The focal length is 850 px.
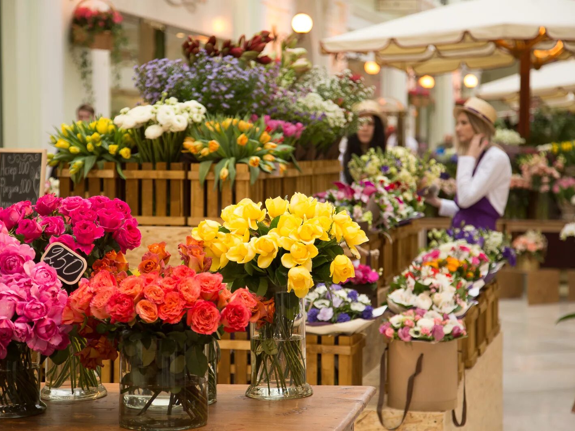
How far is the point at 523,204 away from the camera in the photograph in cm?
936

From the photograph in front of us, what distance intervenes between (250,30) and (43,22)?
4536 millimetres

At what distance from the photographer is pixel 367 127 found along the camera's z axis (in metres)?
6.76

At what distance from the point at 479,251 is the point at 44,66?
4660mm

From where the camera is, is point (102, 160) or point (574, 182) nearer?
point (102, 160)

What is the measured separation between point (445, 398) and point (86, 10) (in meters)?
5.86

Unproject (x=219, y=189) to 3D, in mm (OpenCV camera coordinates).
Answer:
(-271, -104, 3384)

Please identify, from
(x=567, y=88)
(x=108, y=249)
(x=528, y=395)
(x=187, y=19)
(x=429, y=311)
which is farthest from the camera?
(x=567, y=88)

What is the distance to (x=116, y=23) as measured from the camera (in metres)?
7.98

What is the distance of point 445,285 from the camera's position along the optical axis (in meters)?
3.31

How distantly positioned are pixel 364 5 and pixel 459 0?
7889 mm

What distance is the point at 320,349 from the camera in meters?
3.11

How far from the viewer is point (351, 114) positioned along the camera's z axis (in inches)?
183

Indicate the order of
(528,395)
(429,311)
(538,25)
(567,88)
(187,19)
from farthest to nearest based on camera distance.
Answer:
(567,88) > (187,19) > (538,25) > (528,395) > (429,311)

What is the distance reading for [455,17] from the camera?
8.53 m

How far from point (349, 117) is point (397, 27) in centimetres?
447

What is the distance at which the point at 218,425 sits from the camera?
5.72 ft

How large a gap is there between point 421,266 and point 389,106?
11.1 metres

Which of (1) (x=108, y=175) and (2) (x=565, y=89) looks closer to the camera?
(1) (x=108, y=175)

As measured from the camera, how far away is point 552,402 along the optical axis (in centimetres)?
535

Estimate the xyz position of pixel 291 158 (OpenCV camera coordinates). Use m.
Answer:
(0.02, -0.27, 4.01)

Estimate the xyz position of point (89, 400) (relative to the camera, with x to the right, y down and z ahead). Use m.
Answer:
(-0.46, 0.43, 1.97)

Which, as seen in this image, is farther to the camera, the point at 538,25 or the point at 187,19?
the point at 187,19
